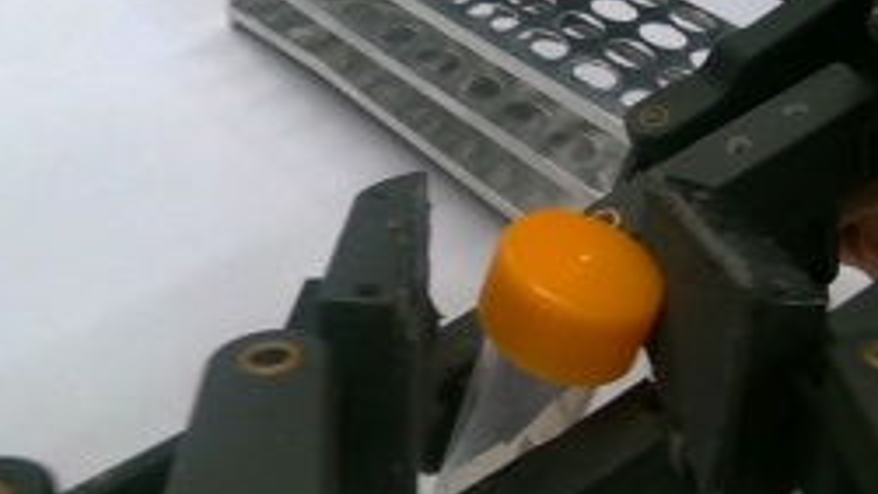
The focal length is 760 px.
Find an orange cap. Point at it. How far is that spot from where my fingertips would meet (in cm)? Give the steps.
Where the fingertips would meet: pixel (527, 271), depth ≈ 11.2 cm
Orange cap: pixel (575, 285), depth ≈ 8.3 cm
Forward = object depth - fingertip depth = 8.3 - 11.2 = -2.9 cm
Right of the fingertips ≈ 0.3 cm
Down from the fingertips ≈ 0.0 cm
Distance = sqrt(forward^2 + right^2 + down^2) = sqrt((-2.9)^2 + 0.3^2 + 0.0^2) = 2.9 cm
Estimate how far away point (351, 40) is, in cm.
32.1
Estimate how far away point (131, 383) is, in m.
0.233
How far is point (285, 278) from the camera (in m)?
0.272
